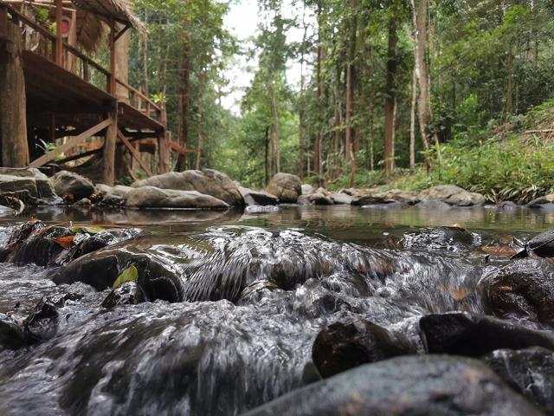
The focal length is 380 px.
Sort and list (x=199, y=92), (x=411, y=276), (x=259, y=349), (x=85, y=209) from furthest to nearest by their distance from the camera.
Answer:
(x=199, y=92) > (x=85, y=209) > (x=411, y=276) > (x=259, y=349)

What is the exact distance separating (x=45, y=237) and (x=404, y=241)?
337 centimetres

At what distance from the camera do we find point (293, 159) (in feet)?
102

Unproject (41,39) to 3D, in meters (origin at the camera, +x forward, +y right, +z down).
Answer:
(12.59, -7.70, -5.51)

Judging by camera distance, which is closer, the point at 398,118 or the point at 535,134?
the point at 535,134

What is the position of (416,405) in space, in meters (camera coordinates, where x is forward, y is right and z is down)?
(0.76, 0.28, 0.39)

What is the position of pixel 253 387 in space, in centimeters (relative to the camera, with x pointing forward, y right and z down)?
(151, -9, 71)

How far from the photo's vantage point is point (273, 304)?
228cm

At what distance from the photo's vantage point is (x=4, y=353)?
1.81 metres

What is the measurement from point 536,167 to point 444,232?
7.76 meters

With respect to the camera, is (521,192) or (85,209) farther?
(521,192)

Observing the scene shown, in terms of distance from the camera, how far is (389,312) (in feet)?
7.39

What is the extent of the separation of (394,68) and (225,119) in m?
18.7

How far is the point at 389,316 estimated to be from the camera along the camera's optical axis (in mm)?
2191

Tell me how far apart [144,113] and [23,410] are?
12546mm

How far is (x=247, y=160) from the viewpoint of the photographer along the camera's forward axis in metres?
31.5

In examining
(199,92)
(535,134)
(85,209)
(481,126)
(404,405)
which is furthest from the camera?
(199,92)

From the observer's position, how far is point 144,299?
246 cm

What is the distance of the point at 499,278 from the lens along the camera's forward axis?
2420mm

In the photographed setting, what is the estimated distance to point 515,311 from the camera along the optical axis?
2.25m

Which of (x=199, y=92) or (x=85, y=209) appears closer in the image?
(x=85, y=209)

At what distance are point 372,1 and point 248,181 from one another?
774 inches

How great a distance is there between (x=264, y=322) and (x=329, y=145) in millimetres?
21572
